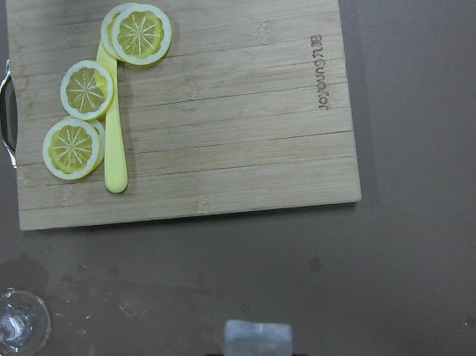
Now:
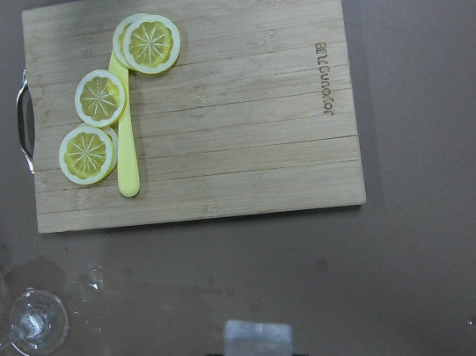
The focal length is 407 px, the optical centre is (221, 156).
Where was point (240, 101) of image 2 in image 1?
[233, 94]
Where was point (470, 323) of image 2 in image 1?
[465, 324]
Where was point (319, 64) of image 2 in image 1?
[315, 57]
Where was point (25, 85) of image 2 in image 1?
[9, 76]
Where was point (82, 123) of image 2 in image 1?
[67, 116]
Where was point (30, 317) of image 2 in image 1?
[10, 319]
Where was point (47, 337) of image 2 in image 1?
[28, 339]
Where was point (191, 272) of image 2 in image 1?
[180, 272]
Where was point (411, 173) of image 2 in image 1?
[407, 170]
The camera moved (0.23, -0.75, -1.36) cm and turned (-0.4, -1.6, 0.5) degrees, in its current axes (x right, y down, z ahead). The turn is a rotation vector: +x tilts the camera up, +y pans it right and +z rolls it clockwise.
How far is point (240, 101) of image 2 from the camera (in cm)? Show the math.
In image 1: (233, 94)
Lens distortion: small
Without the rotation = (233, 94) rotated by (0.4, 1.6, -0.5) degrees = (244, 91)
Disparity in y = 91 - 101 = -10 px
Pixels from centre = 91 - 156 = -65 px
Depth = (focal length * move down - pixels from centre * move ahead) / disparity = (407 * (-0.75) - (-65) * (-1.36)) / (-10) = (-305.25 - 88.4) / (-10) = -393.65 / (-10) = 39.4 cm
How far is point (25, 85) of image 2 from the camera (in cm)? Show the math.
In image 1: (9, 76)
Lens distortion: small
Without the rotation = (9, 76) rotated by (0.4, 1.6, -0.5) degrees = (22, 76)
Disparity in y = 76 - 85 = -9 px, too small to triangulate
Depth ~ 44.7 cm
